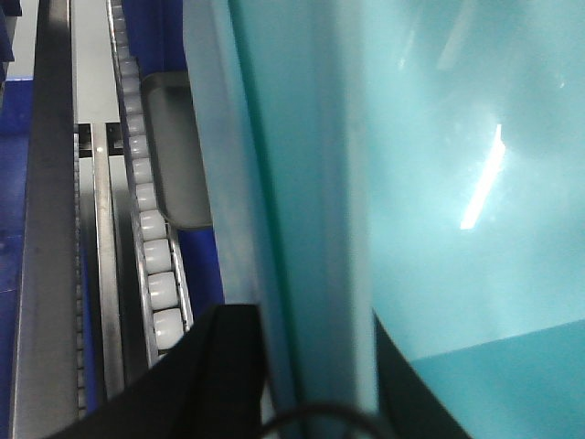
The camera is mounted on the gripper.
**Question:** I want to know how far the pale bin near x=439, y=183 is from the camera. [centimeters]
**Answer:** 21.7 cm

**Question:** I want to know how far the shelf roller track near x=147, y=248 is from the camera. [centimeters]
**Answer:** 44.8 cm

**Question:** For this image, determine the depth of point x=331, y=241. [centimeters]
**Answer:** 6.8 cm

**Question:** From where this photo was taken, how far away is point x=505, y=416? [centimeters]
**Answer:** 20.1 cm

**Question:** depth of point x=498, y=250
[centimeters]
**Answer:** 21.7 cm

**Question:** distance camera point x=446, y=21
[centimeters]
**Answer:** 21.7 cm

